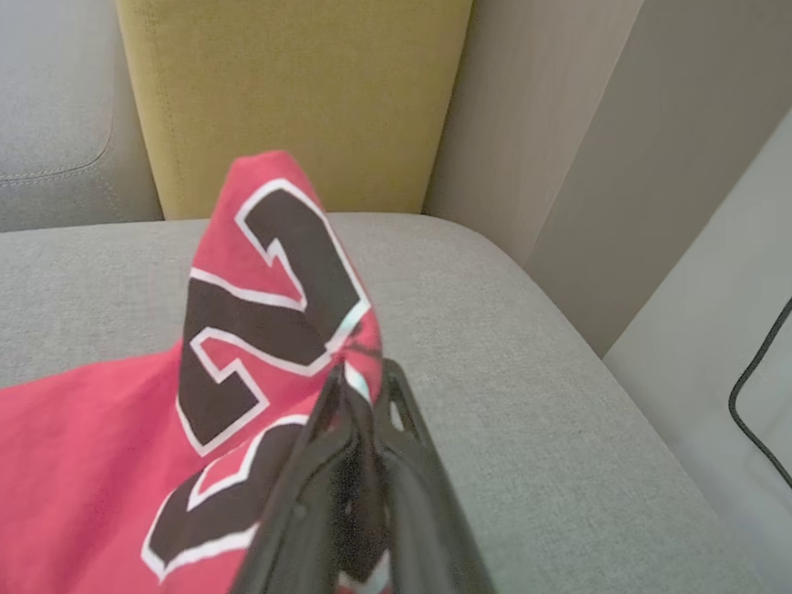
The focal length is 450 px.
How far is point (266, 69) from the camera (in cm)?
37.9
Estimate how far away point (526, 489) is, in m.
0.223
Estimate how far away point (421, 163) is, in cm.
50.6
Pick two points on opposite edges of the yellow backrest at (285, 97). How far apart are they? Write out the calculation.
Physical size: about 30.6 cm
Endpoints: (134, 97), (451, 97)
Size in pixels = 451 - 134 = 317 px
